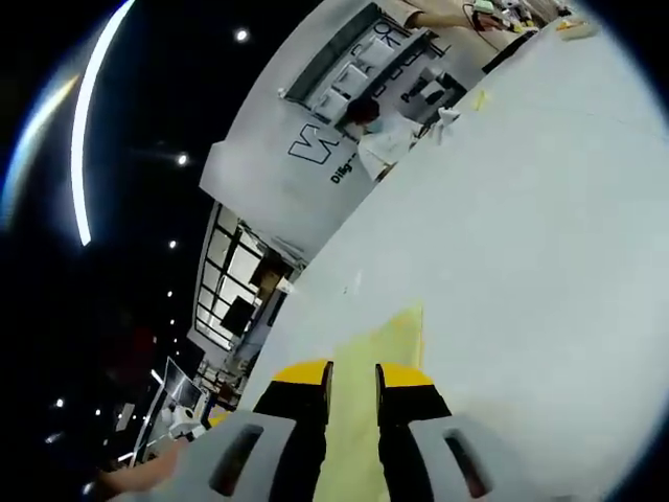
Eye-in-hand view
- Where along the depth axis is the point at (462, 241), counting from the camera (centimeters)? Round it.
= 23
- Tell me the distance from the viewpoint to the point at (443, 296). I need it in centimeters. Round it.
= 21
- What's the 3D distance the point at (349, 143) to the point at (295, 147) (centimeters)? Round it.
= 67
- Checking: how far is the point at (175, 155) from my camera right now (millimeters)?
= 1870
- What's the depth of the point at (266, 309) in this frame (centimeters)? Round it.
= 243
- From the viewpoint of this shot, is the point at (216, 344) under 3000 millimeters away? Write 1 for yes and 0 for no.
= 0
